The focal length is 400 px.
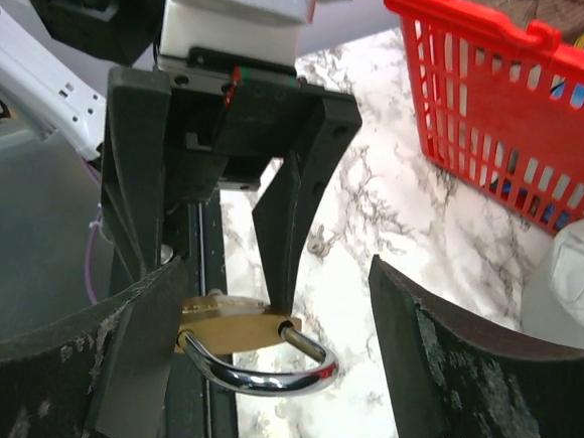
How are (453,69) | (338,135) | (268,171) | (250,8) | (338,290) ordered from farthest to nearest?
(268,171) > (338,290) > (453,69) > (338,135) > (250,8)

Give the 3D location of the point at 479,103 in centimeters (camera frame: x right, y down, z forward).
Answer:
(17.2, -10.6, 36.0)

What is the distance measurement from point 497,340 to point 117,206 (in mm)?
176

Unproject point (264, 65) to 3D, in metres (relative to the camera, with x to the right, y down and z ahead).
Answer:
(-0.012, -0.068, 0.175)

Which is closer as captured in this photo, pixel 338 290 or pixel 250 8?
pixel 250 8

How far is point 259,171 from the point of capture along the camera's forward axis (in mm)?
246

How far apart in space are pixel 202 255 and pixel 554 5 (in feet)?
1.46

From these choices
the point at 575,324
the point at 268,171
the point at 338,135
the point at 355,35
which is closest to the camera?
the point at 338,135

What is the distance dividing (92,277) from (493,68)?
531mm

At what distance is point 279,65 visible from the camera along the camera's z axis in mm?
176

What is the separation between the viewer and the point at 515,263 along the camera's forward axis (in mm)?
422

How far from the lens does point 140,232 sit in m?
0.17

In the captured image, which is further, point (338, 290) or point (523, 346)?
point (338, 290)

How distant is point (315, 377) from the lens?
0.15m

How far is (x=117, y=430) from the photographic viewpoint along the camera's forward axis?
0.293 ft

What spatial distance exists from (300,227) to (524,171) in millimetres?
286

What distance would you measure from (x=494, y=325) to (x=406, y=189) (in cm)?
43.4

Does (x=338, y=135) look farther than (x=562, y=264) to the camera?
No

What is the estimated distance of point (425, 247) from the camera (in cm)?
45.6

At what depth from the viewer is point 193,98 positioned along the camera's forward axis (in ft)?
0.58

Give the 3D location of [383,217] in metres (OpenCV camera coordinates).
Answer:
(0.113, -0.001, 0.489)

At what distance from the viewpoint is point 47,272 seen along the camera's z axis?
1.850 ft

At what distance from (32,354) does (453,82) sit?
0.39 m
